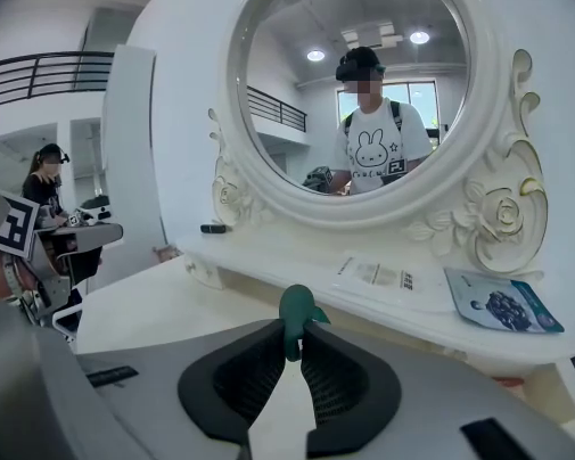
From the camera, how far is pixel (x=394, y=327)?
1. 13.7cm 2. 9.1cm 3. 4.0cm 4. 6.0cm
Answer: 1. 13.7cm
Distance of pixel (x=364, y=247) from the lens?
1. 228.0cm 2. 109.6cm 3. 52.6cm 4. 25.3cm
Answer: 4. 25.3cm
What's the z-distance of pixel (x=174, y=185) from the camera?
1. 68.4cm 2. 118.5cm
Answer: 1. 68.4cm
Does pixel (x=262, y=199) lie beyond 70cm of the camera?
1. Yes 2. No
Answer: 2. No
